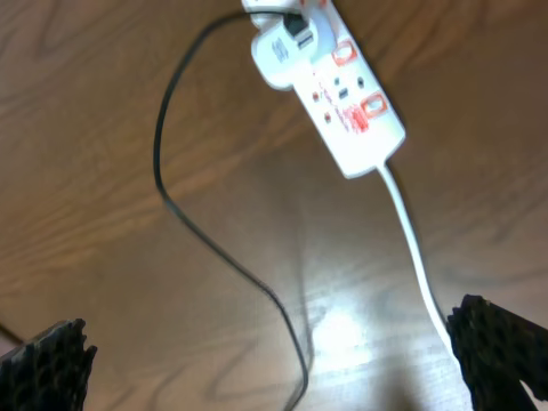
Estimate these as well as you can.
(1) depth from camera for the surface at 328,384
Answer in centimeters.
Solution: 41.9 centimeters.
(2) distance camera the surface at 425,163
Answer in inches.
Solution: 14.0 inches.
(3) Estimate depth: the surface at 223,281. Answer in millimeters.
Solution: 426 millimeters.
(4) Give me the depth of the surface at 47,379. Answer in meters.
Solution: 0.080 meters.
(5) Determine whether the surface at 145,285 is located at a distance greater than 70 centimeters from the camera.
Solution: No.
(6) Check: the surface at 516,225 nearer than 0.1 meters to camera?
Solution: No.
